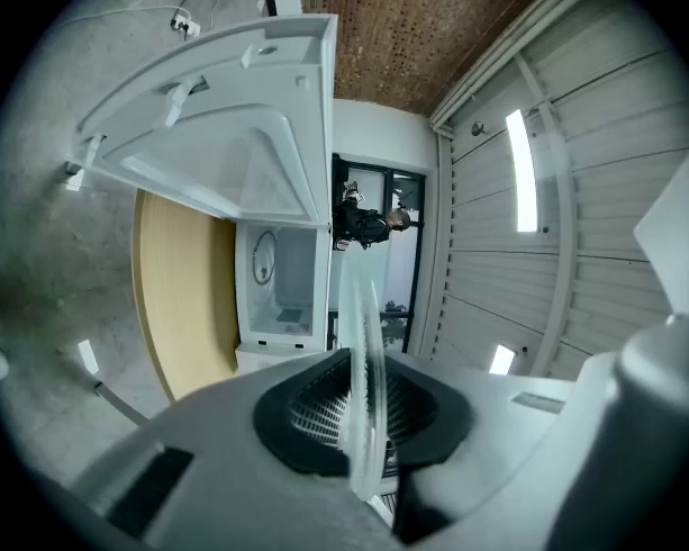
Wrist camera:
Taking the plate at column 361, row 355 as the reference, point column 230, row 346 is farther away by 29 centimeters.
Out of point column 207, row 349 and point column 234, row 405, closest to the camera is point column 234, row 405.
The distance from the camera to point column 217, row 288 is 34 centimeters.
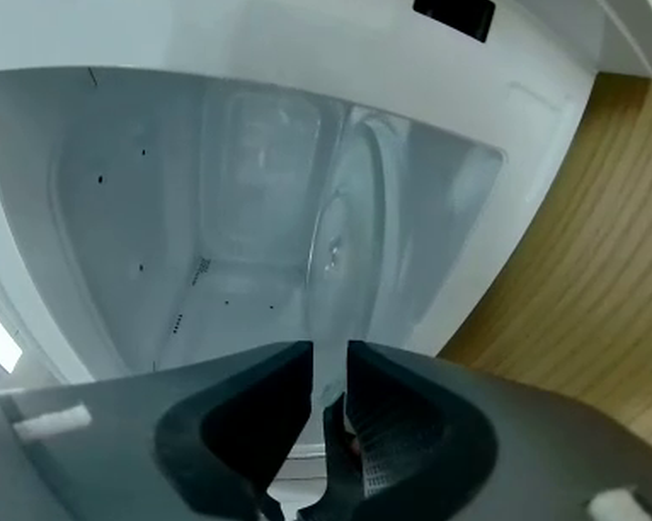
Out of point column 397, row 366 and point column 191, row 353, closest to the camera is point column 397, row 366.
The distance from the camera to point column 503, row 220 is 8 centimeters.
